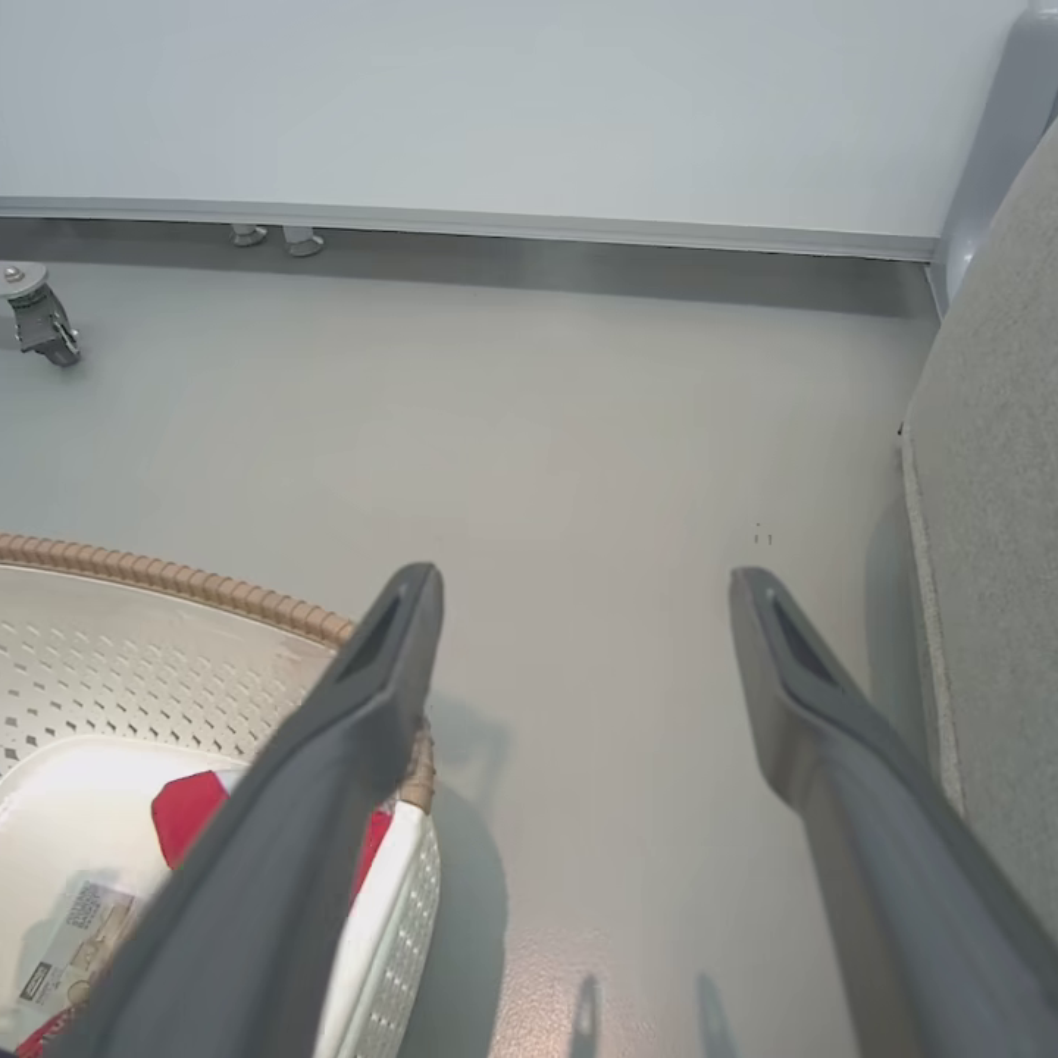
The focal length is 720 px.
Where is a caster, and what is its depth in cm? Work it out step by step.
Pixel: (47, 335)
Endpoints: (29, 293), (60, 366)
Size in the image = sqrt((60 - 29)^2 + (366 - 293)^2) = 79 px
Real size ≈ 6.2 cm
Distance = focal length * real size / size in the image = 720 * 6.2 / 79 = 56.5 cm
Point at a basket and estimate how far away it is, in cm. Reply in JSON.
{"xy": [2, 673], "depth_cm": 33.5}
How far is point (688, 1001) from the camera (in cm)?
30.5
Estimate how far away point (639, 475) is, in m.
0.505
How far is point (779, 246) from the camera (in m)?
0.573
